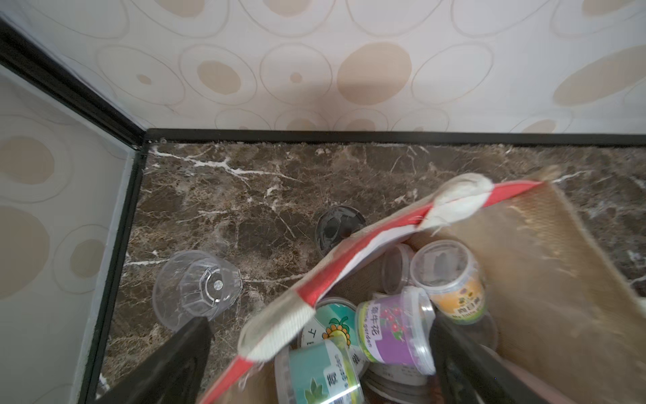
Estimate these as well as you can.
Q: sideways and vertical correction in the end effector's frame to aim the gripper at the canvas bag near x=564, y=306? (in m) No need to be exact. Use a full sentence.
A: To center the canvas bag near x=564, y=306 on the tool axis, the gripper moves 0.17 metres right and 0.05 metres down.
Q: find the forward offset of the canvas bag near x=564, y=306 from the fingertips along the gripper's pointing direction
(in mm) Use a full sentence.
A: The canvas bag near x=564, y=306 lies ahead of the gripper tips, along the gripper axis, by 50 millimetres.
